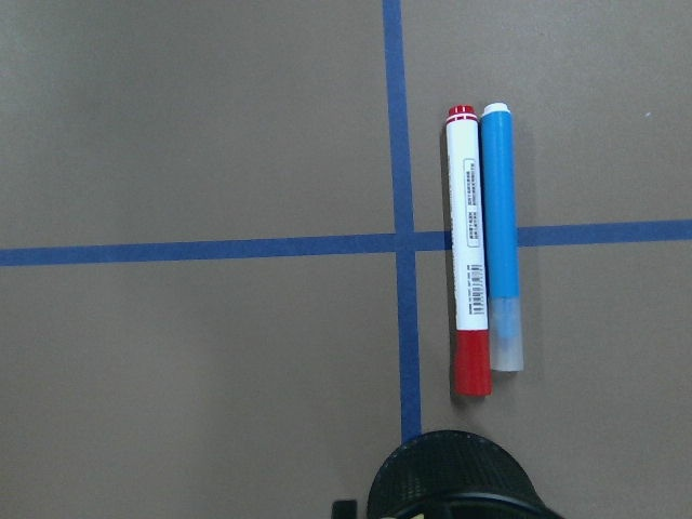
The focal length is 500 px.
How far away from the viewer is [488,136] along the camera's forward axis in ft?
0.825

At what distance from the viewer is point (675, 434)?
0.777ft

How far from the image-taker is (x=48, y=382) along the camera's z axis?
279mm

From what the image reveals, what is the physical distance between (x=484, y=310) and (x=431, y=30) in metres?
0.154

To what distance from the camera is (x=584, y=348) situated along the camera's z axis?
9.69 inches

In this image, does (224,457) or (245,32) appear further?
(245,32)

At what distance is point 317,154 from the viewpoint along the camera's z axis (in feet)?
0.896

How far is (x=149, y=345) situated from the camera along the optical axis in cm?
27.3

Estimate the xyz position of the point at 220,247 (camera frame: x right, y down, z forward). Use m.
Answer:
(-0.069, -0.006, 0.274)

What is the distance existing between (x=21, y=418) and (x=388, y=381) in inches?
8.16

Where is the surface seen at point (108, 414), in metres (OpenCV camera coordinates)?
(-0.130, 0.086, 0.272)

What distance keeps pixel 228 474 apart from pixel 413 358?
11.4 centimetres

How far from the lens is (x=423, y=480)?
0.205 meters

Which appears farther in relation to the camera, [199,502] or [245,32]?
[245,32]

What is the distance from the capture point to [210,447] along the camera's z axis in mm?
263

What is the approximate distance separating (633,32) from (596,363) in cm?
17.2

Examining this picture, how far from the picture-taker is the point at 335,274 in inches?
10.43

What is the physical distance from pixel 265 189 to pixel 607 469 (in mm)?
223

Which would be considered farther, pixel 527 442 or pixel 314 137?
pixel 314 137

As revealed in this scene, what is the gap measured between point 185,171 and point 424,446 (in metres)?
0.194

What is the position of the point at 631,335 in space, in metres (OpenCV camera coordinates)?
(0.140, 0.038, 0.244)
